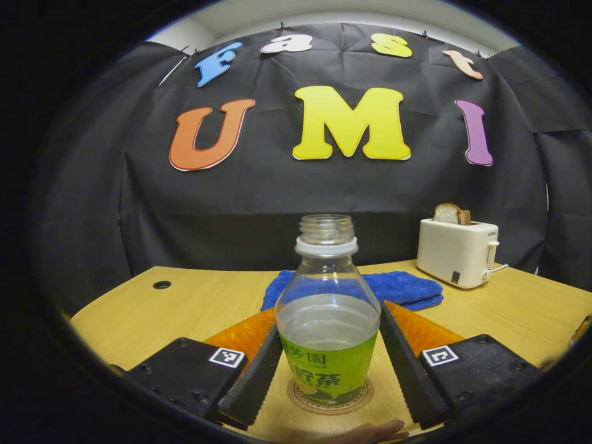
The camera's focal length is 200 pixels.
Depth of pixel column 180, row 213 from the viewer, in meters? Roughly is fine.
0.52m.
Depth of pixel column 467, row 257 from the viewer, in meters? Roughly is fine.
0.28m.
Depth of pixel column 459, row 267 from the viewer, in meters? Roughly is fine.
0.30m.
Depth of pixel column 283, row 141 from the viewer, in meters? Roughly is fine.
0.50m.
